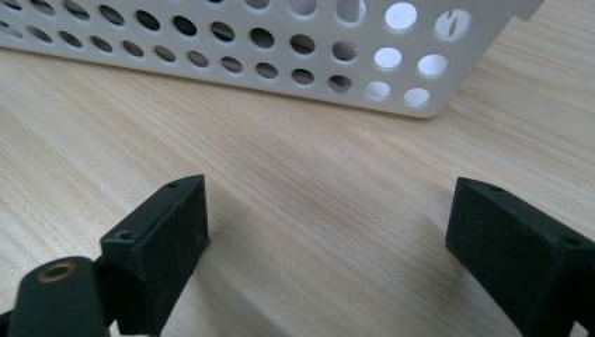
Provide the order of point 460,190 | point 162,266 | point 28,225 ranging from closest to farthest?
point 162,266
point 460,190
point 28,225

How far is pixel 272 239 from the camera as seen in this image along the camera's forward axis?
10.4 centimetres

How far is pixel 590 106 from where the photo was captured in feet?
0.427

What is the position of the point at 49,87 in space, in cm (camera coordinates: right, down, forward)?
(-11.2, -3.6, 13.7)

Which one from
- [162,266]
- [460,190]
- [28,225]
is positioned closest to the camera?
[162,266]

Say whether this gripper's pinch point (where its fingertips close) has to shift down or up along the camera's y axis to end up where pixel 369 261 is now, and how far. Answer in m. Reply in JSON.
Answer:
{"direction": "down", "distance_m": 0.024}

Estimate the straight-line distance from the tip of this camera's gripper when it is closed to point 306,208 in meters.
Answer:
0.010

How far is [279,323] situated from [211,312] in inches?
0.84

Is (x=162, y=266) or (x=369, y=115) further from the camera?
(x=369, y=115)

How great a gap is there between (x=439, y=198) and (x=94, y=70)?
160 mm

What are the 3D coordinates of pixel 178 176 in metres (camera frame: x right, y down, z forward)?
(-0.045, 0.003, 0.116)

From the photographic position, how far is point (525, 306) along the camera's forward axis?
6.3 centimetres

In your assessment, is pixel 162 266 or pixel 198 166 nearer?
pixel 162 266

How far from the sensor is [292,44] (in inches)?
4.24

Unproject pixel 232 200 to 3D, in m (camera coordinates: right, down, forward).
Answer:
(-0.023, 0.012, 0.111)

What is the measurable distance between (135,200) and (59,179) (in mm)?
32

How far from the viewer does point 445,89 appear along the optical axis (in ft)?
0.348

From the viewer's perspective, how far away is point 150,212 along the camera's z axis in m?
0.064

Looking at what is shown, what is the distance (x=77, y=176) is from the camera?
0.116 metres

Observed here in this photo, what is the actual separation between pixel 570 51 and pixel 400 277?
143 mm

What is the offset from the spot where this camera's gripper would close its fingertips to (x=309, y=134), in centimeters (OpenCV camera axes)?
(-0.4, -2.0, 1.1)

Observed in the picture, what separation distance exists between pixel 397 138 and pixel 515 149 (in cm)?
4.7

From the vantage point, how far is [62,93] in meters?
0.135

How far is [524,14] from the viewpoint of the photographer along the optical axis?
0.253 feet

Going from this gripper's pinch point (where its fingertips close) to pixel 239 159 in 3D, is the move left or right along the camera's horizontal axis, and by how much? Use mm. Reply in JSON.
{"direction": "left", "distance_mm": 31}

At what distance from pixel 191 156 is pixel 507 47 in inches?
6.17

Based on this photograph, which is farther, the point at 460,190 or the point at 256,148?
the point at 256,148
